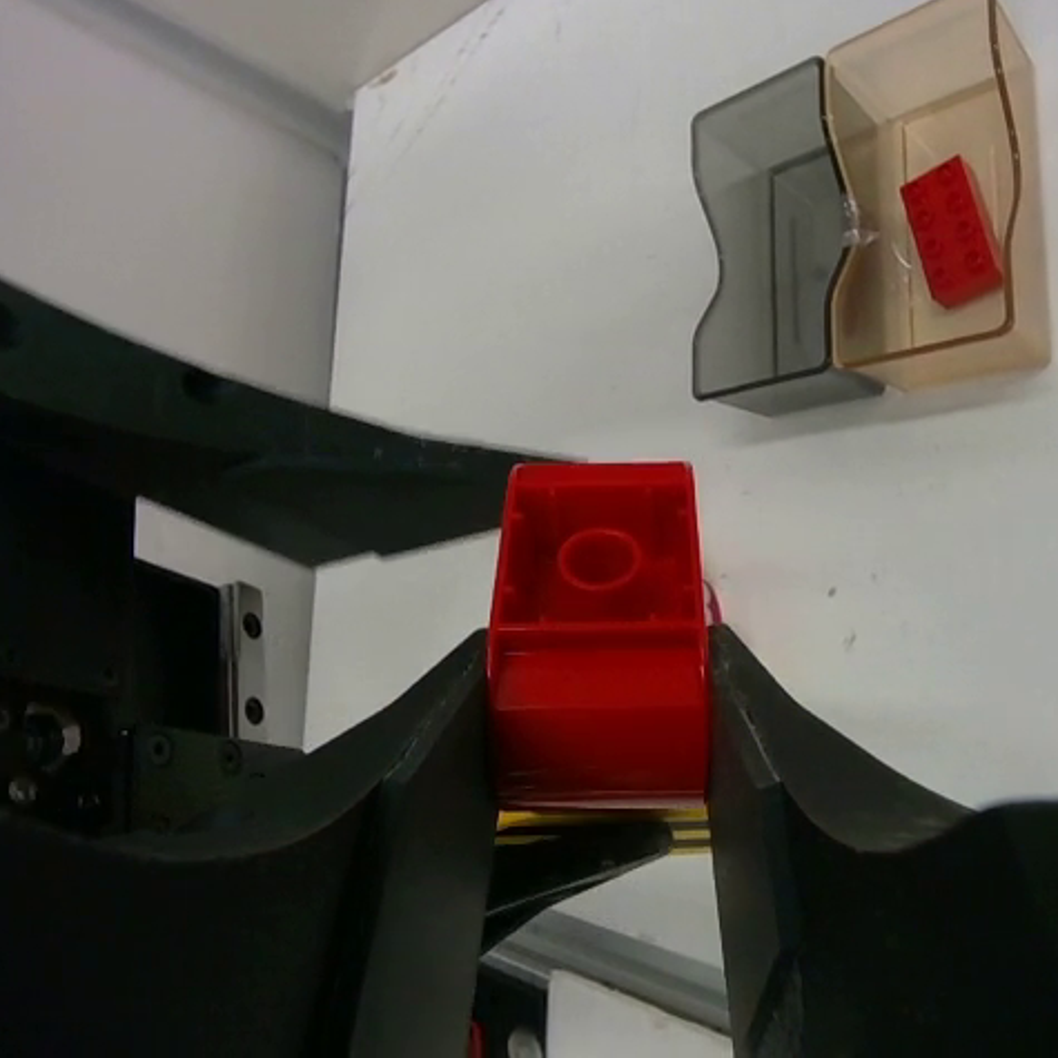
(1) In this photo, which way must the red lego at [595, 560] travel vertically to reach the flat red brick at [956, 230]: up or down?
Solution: up
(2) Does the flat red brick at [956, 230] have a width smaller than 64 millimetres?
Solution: yes
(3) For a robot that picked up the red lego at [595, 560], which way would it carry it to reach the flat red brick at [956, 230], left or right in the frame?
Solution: right
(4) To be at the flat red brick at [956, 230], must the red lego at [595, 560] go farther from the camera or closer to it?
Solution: farther
